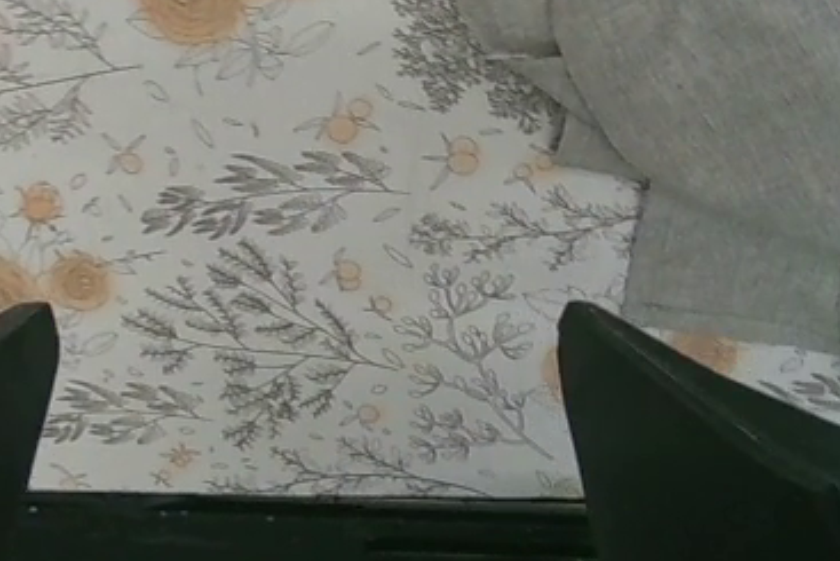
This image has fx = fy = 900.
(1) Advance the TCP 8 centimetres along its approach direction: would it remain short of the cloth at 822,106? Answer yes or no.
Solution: yes
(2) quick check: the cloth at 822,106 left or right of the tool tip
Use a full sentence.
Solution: To grasp the cloth at 822,106, the jaws have to slide right.
